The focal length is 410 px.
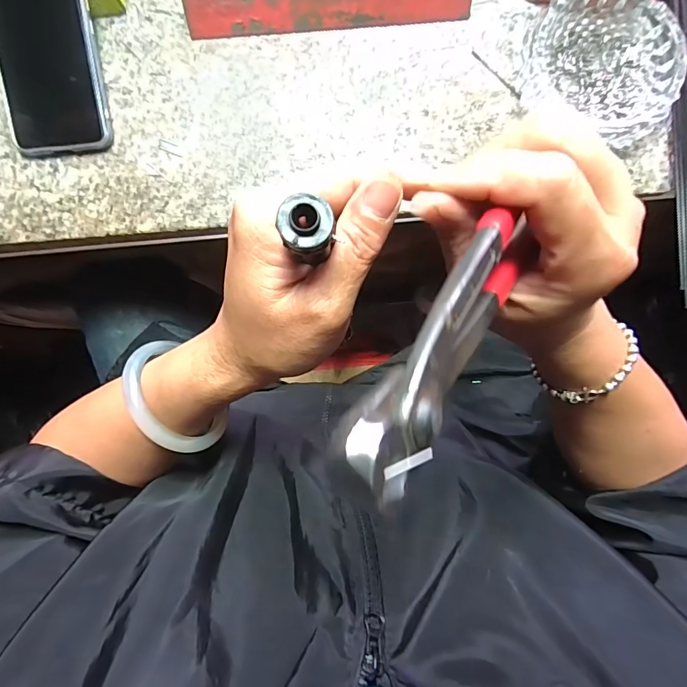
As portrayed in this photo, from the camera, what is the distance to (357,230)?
0.151 metres

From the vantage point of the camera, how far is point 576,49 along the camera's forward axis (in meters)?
0.339

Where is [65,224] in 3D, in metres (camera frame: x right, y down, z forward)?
(-0.227, -0.097, 0.335)

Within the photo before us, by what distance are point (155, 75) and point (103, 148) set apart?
0.075 m

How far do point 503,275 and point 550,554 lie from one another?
0.177m

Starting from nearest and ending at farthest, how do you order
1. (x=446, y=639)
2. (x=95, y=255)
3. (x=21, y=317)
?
(x=446, y=639), (x=95, y=255), (x=21, y=317)

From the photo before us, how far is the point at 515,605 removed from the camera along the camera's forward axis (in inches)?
8.19

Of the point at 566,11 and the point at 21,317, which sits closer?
the point at 566,11

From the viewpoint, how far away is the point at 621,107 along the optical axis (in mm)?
336

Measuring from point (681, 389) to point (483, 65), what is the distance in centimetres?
99.9

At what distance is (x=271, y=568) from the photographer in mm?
210

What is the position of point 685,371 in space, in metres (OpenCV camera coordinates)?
(0.801, 0.066, 0.960)

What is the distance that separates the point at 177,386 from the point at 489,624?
0.194 m

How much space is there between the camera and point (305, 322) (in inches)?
6.20

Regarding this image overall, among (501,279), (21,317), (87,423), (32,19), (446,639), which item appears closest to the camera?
(501,279)

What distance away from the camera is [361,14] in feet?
1.119

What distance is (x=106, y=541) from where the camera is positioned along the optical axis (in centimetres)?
20.5

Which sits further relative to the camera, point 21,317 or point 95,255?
point 21,317

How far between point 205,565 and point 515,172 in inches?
8.54

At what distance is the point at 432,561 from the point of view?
0.224 metres

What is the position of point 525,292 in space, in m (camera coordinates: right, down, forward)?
(0.072, -0.020, 0.162)

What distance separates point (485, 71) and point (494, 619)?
39.6cm
